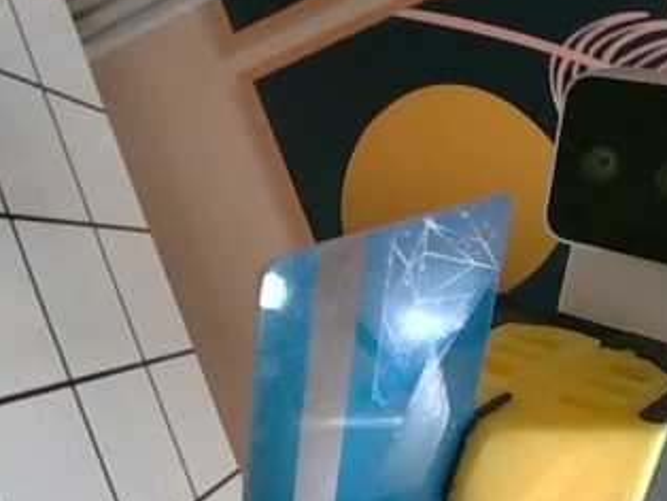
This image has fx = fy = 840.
Need depth of the surface at (x=147, y=145) from the camera. (in meters) Answer in JSON. Answer: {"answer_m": 0.727}
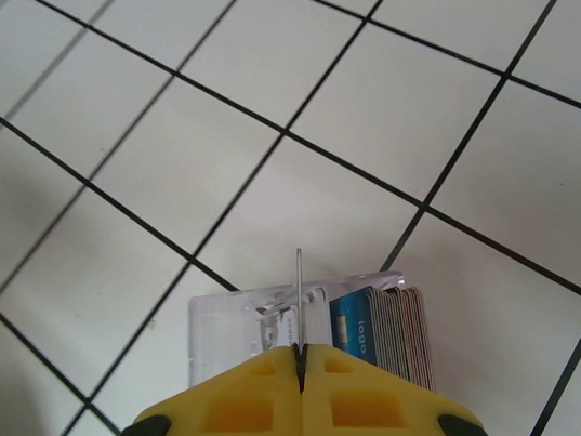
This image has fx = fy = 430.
Need depth of the surface at (x=372, y=203) from the camera. (in meters) Answer in JSON. Answer: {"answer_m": 0.250}
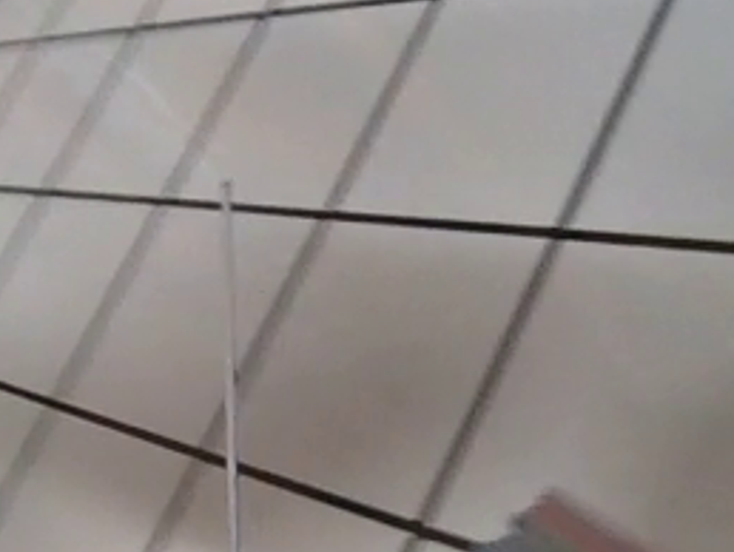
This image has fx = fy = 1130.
Need depth of the surface at (x=49, y=357) from the camera. (in meters) Answer in JSON. Answer: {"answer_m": 0.475}
